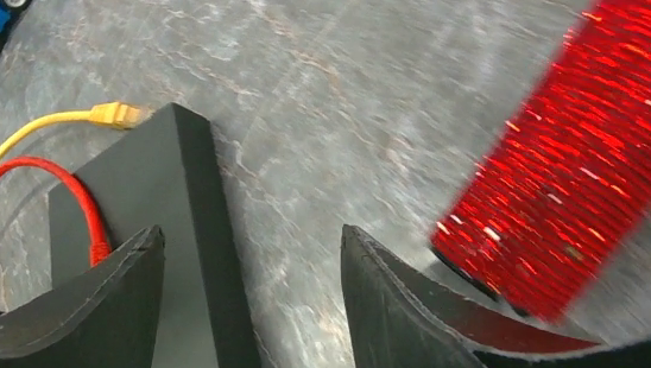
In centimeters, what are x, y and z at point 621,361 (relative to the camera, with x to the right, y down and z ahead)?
(2.3, 1.4, 4.3)

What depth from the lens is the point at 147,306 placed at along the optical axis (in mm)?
121

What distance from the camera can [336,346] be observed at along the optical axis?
18.7 centimetres

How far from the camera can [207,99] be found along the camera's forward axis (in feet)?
0.827

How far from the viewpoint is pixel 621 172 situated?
0.131 metres

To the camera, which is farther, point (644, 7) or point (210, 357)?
point (210, 357)

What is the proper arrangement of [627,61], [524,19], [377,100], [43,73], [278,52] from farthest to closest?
1. [43,73]
2. [278,52]
3. [377,100]
4. [524,19]
5. [627,61]

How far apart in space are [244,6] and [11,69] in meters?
0.242

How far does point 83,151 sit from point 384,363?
25.9 centimetres

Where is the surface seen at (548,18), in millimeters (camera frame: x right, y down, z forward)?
(72, -54, 178)

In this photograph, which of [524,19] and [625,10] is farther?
[524,19]

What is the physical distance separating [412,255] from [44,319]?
129 millimetres

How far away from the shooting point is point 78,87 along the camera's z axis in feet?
1.040

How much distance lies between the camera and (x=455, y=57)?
0.626 feet

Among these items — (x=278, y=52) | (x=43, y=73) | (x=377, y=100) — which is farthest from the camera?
(x=43, y=73)

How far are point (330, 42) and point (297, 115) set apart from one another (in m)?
0.035

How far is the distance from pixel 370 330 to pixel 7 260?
0.977 feet

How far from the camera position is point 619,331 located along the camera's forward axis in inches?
5.84

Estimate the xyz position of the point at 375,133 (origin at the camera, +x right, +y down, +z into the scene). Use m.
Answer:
(0.018, -0.019, 0.200)

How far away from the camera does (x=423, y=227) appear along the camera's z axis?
18.2 cm

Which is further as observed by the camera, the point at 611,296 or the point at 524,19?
the point at 524,19

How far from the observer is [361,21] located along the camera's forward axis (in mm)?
215

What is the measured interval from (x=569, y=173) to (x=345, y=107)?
0.314ft
